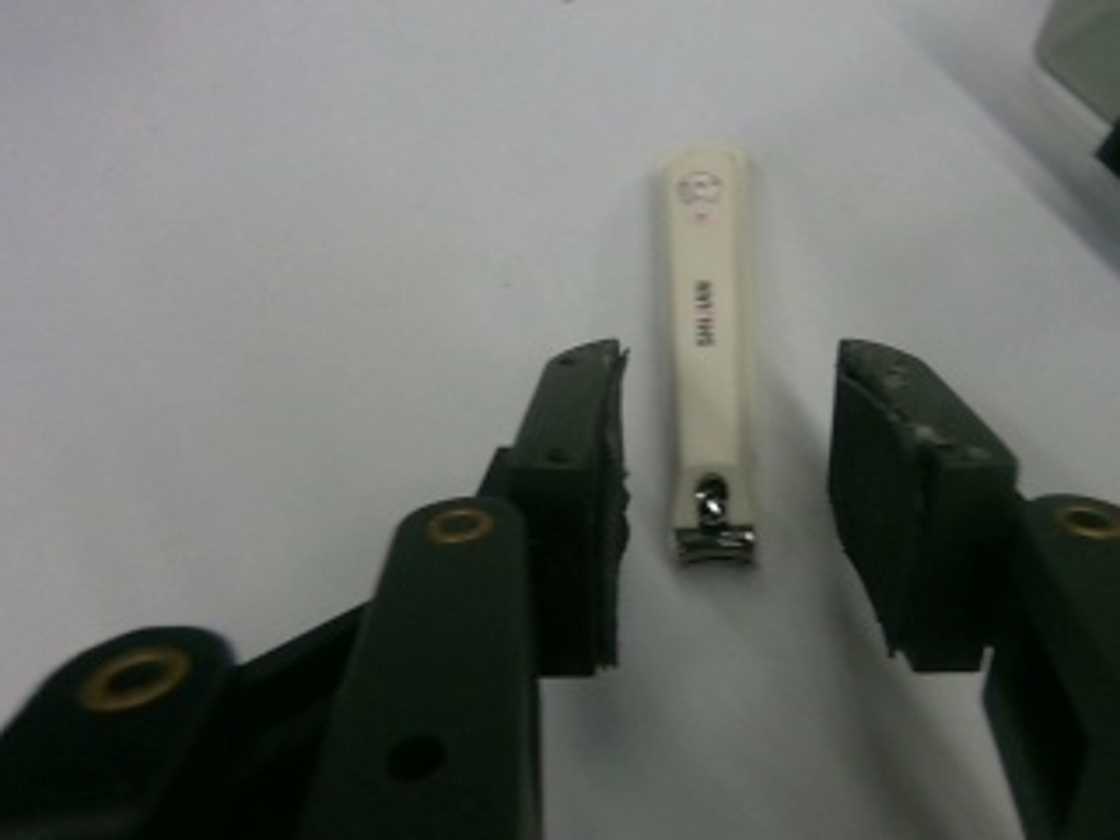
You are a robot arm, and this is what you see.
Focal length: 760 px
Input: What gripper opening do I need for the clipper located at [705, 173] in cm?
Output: approximately 1.1 centimetres
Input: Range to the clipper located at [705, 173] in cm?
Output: approximately 12.8 centimetres
